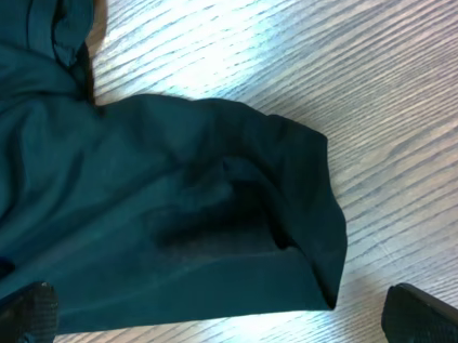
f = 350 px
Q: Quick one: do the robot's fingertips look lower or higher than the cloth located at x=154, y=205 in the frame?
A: lower
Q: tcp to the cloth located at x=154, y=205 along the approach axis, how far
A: 5.8 in
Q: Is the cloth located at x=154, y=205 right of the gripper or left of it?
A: left
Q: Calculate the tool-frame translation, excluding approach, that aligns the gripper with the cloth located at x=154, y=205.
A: 1.9 in left and 2.1 in down
